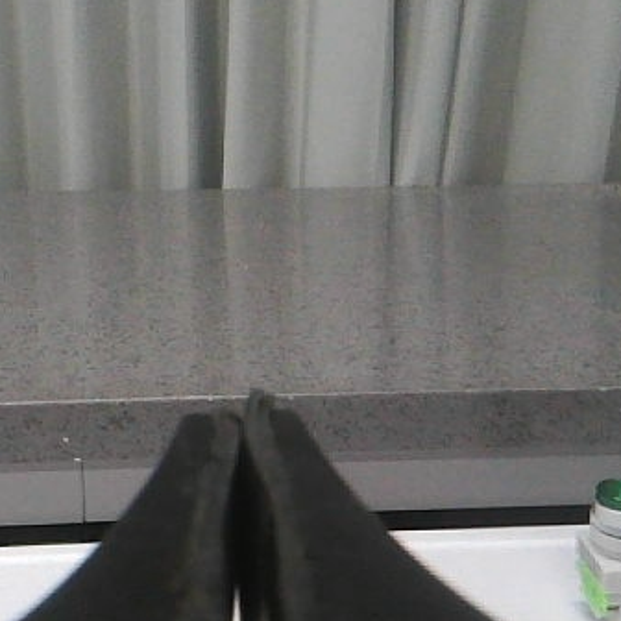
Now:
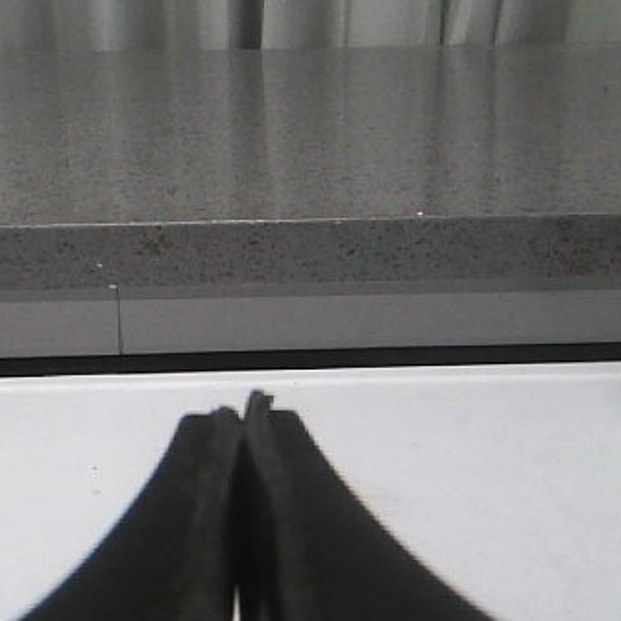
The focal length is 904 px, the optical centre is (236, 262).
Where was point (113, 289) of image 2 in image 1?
[78, 461]
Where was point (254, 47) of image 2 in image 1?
[215, 186]
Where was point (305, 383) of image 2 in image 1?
hidden
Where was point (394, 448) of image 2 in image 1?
out of view
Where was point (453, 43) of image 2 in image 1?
[403, 184]
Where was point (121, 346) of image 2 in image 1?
[83, 514]
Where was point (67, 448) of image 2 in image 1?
out of view
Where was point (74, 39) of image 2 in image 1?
[44, 179]
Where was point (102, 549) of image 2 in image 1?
on the gripper
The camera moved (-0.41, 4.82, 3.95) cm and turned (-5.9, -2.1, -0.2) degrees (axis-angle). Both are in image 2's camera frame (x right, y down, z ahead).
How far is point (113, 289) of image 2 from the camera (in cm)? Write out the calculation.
Same point in image 1: (78, 461)
Lens distortion: small
With the camera's turn undone = (78, 461) rotated by (5.9, 2.1, 0.2) degrees = (114, 364)
Parallax in y = 364 - 289 = 75 px
Pixels from centre = 364 - 262 = 102 px
Depth = (focal length · move down - pixels from centre · move ahead) / parallax = (904 · 4.82 - 102 · 3.95) / 75 = (4357.28 - 402.9) / 75 = 3954.38 / 75 = 52.7 cm
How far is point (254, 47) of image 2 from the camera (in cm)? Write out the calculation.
Same point in image 1: (215, 186)
Lens distortion: small
With the camera's turn undone = (215, 186) rotated by (5.9, 2.1, 0.2) degrees = (249, 91)
Parallax in y = 91 - 47 = 44 px
Pixels from centre = 91 - 262 = -171 px
Depth = (focal length · move down - pixels from centre · move ahead) / parallax = (904 · 4.82 - (-171) · 3.95) / 44 = (4357.28 - (-675.45)) / 44 = 5032.73 / 44 = 114.4 cm
